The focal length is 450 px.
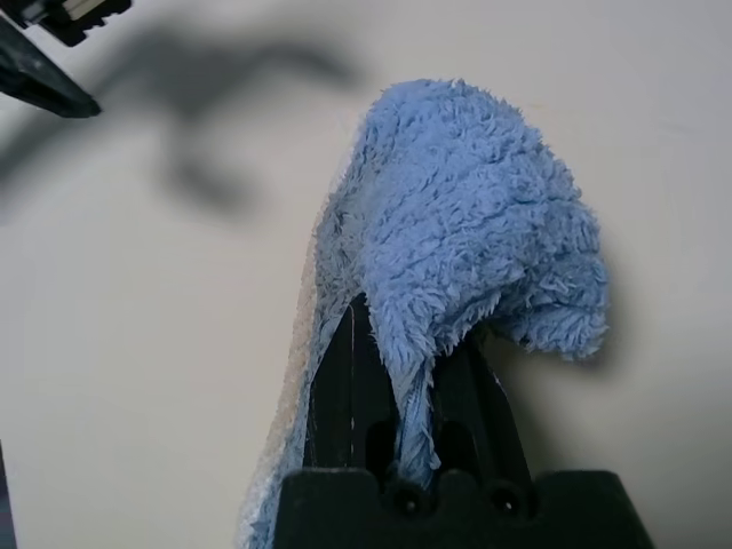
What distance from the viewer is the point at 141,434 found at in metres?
0.15

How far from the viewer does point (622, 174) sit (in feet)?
0.43

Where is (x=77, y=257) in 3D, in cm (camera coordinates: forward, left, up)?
(20.3, 12.8, 0.7)

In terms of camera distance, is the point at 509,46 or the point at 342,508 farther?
the point at 509,46

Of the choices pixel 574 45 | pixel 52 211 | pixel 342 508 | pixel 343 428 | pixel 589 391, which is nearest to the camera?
pixel 342 508

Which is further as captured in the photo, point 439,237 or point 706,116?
point 706,116

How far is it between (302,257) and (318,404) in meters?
0.08

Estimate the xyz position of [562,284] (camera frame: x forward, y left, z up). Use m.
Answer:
(0.099, -0.045, -0.002)

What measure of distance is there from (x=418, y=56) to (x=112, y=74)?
199 mm

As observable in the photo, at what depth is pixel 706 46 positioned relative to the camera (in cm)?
14.0

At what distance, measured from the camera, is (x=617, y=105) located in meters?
0.14

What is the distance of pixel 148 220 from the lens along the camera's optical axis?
197mm

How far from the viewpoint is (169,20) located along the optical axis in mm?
279

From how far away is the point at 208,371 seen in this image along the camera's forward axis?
14.8 centimetres

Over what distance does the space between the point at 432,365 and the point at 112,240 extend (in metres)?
0.17

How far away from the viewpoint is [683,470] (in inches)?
3.71

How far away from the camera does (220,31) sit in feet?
0.82

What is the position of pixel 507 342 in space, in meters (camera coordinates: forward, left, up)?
(0.118, -0.039, -0.018)

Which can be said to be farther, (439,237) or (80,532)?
(80,532)

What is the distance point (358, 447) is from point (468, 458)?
1.9cm

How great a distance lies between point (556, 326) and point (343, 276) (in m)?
0.06

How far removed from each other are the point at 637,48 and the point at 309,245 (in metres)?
0.13

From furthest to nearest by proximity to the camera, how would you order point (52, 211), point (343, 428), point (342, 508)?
point (52, 211) > point (343, 428) > point (342, 508)
